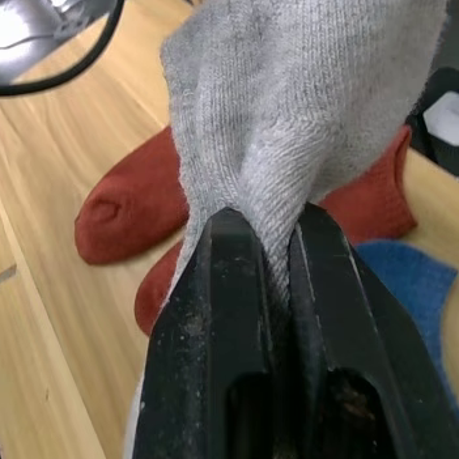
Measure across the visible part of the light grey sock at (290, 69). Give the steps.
Actual size ~ 4.8 cm
Edge pixels: (193, 13), (395, 131)
Apparent size = sqrt((395 - 193)**2 + (131 - 13)**2) = 234 px
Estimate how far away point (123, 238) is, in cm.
33.5
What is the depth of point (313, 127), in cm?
8.9
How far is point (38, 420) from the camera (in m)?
0.291
